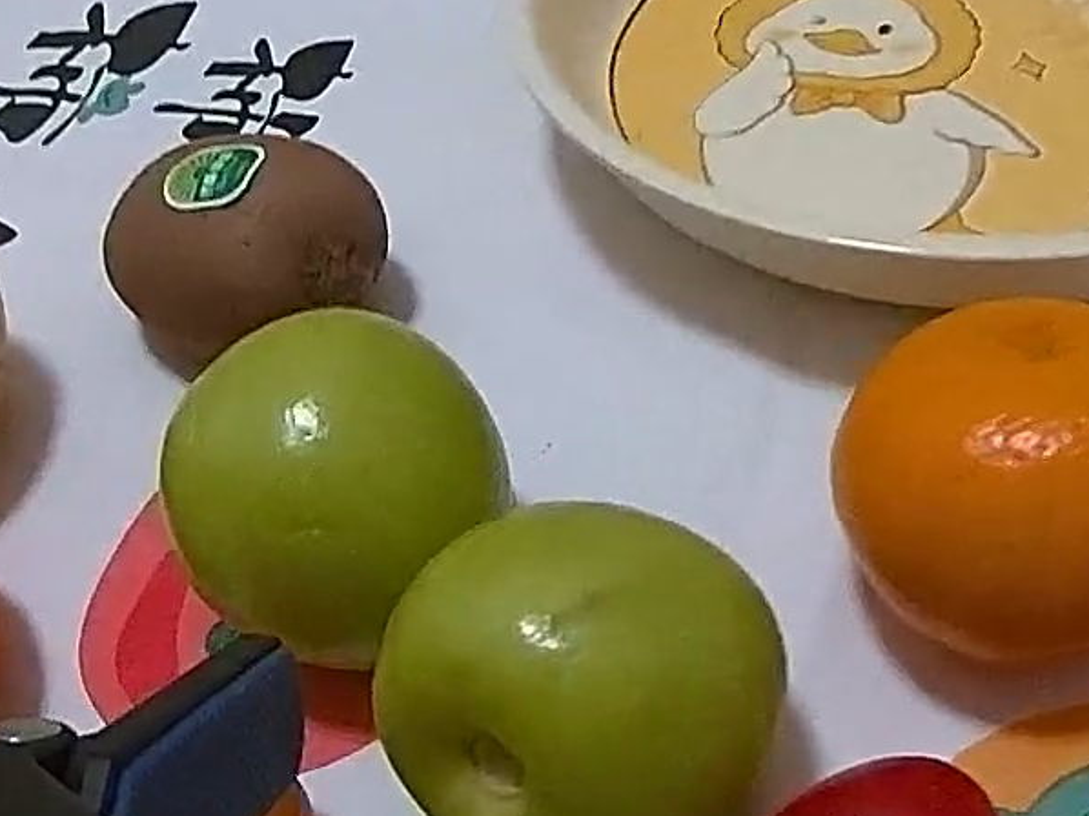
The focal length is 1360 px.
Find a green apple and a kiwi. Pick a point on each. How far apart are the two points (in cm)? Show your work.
Green apple: at (583, 676), depth ~ 16.0 cm
Kiwi: at (228, 232), depth ~ 24.6 cm
Gap across the image ~ 9.6 cm
Depth gap = 24.6 - 16.0 = 8.6 cm
Distance = sqrt(gap across the image**2 + depth gap**2) = sqrt(9.6**2 + 8.6**2) = 12.9 cm
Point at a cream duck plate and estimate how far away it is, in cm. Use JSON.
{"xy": [896, 44], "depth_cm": 31.7}
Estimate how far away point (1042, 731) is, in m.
0.197
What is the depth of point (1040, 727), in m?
0.197
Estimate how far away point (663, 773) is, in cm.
16.1
